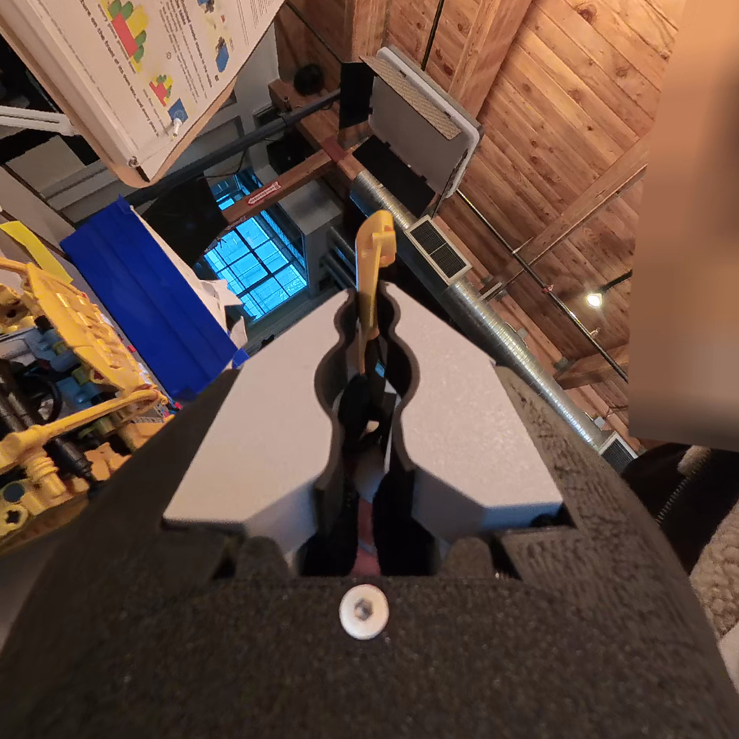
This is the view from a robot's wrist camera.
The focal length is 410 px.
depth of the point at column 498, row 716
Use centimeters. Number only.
4.6
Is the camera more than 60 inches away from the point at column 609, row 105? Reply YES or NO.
YES
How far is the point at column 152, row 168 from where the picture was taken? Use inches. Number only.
18.2
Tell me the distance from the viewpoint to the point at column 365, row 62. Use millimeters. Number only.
679
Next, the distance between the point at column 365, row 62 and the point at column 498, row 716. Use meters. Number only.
0.869
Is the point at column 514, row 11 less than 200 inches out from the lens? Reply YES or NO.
YES
